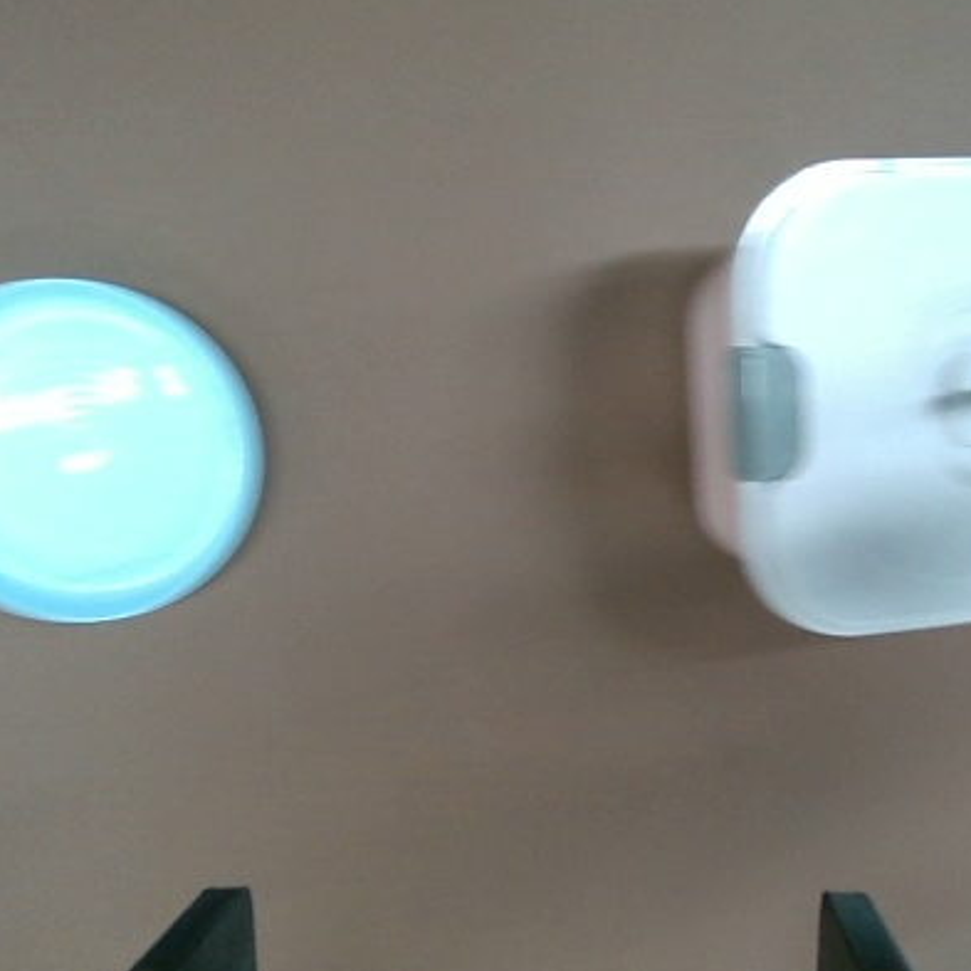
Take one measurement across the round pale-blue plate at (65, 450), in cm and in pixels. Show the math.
Actual size ≈ 18.4 cm
Opposite edges: (66, 280), (66, 621)
Apparent size = 621 − 280 = 341 px
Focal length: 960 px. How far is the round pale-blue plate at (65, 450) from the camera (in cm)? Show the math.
Depth = focal length × actual size ÷ apparent size = 960 × 18.4 ÷ 341 = 51.8 cm
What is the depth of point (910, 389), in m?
0.485
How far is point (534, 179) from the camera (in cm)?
56.8
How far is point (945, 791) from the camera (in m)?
0.715
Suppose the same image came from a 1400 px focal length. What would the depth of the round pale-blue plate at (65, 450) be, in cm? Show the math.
Depth = focal length × actual size ÷ apparent size = 1400 × 18.4 ÷ 341 = 75.5 cm
